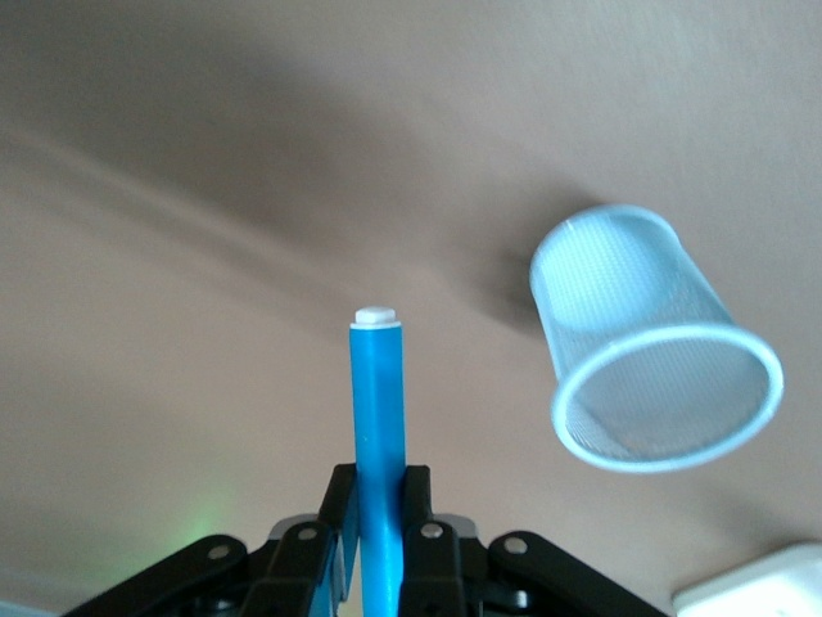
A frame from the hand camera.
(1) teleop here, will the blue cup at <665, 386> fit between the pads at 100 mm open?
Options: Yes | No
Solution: Yes
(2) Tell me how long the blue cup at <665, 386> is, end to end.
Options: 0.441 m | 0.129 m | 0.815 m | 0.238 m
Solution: 0.129 m
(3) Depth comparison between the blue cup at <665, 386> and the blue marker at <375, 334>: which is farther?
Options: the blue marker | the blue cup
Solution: the blue cup
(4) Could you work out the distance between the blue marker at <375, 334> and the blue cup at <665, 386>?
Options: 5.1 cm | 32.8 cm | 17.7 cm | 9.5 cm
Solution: 17.7 cm
